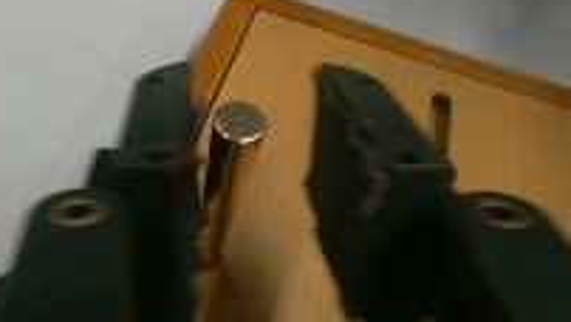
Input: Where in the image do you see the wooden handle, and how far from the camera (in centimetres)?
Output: Not in view
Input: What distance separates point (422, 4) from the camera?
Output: 22.0 cm
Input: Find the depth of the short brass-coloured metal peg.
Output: 8.5 cm
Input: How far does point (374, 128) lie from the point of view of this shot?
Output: 8.3 cm
